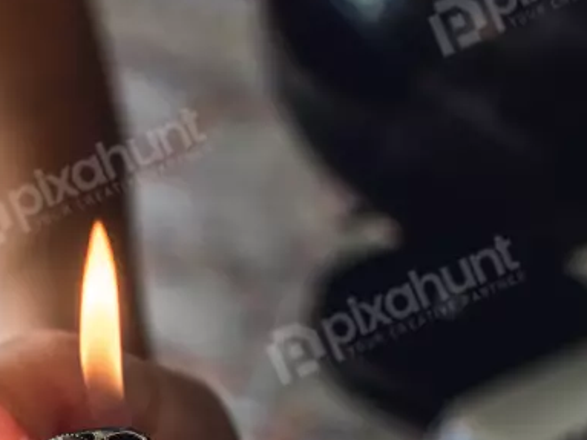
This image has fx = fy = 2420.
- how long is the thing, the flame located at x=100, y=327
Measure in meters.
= 0.036
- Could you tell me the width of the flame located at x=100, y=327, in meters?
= 0.007
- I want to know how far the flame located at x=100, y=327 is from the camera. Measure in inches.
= 17.2
